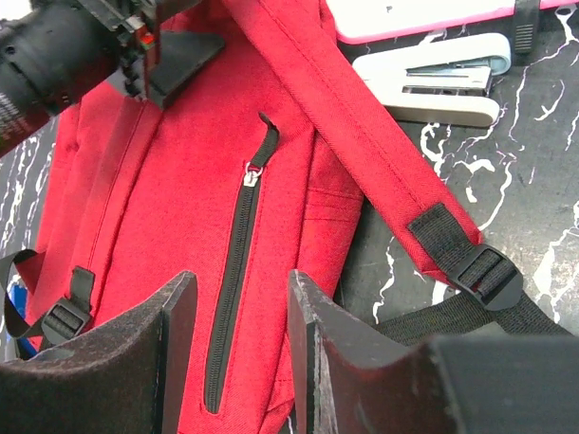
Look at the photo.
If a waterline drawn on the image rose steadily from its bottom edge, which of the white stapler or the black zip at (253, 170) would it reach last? the white stapler
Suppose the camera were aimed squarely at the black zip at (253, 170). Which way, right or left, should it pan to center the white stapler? right
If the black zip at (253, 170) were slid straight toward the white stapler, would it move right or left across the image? right
